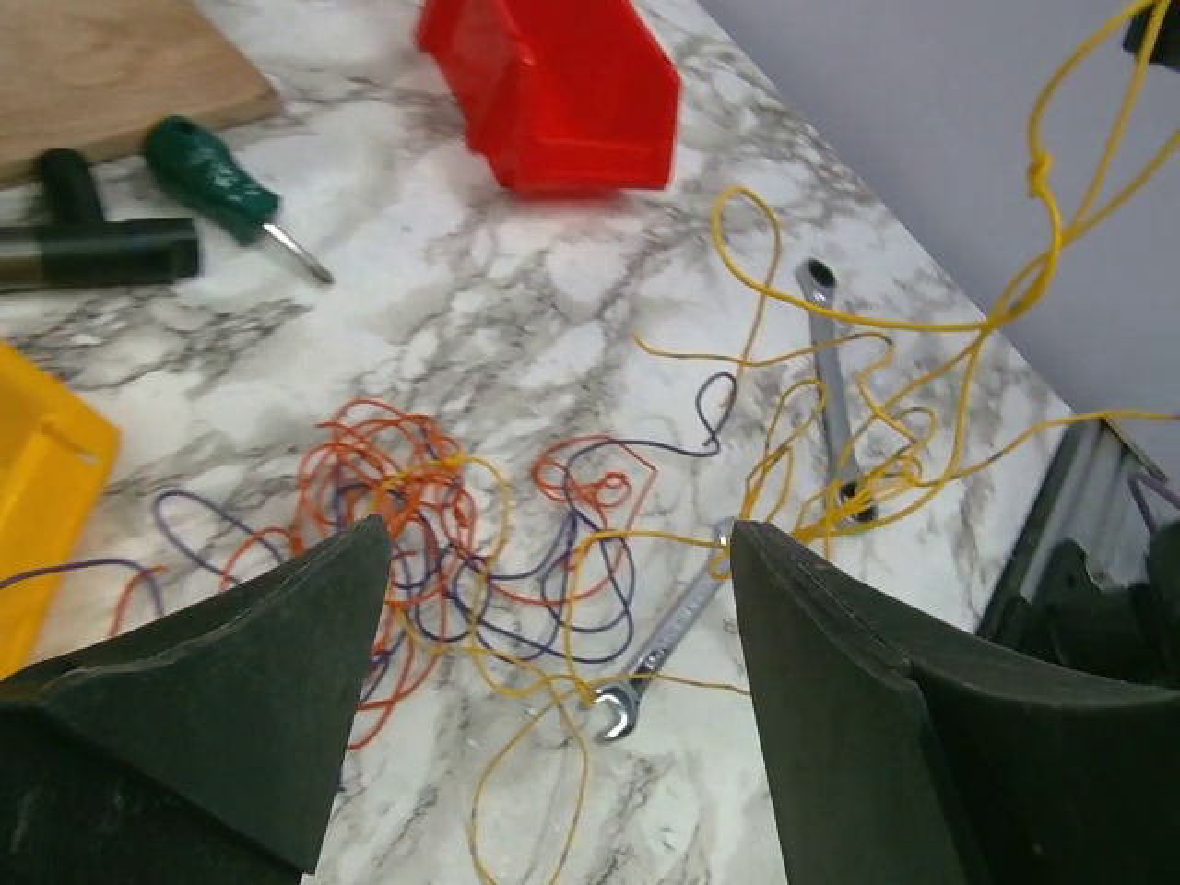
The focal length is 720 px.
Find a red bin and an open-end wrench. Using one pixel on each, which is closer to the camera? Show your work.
Red bin: pixel (563, 83), depth ≈ 51.7 cm
Open-end wrench: pixel (620, 696), depth ≈ 32.1 cm
Comparison: 32.1 < 51.7
Closer: open-end wrench
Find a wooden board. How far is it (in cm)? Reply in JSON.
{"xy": [93, 69], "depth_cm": 33.4}
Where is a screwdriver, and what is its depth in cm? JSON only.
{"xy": [190, 161], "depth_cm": 31.6}
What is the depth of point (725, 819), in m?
0.319
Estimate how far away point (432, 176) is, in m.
0.422
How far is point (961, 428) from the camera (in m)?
0.534
